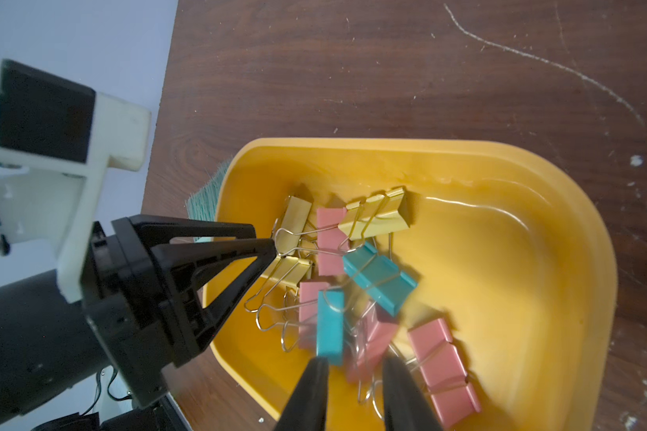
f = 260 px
[request] hmm, the blurred pink clip seen at (374, 335)... left of my hand or right?
[reply] The side of the gripper that the blurred pink clip seen at (374, 335) is on is the right.
[request] By how much should the gripper move forward to bring its tips level with the blurred pink clip seen at (374, 335)?
[reply] The axial distance from the jaws to the blurred pink clip seen at (374, 335) is 7.0 centimetres.
